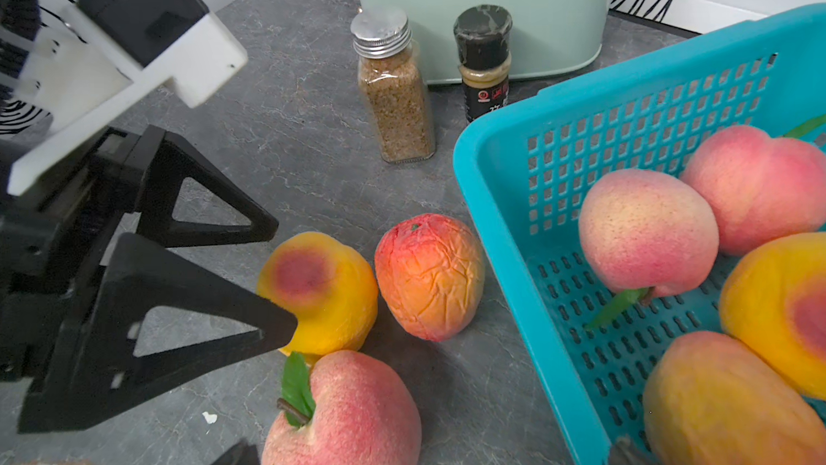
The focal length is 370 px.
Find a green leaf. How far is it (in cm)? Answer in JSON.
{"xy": [628, 297], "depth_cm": 21.2}
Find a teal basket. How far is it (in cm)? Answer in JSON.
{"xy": [771, 71], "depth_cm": 23.6}
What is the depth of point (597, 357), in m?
0.23
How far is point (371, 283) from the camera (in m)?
0.23
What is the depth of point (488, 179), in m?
0.21
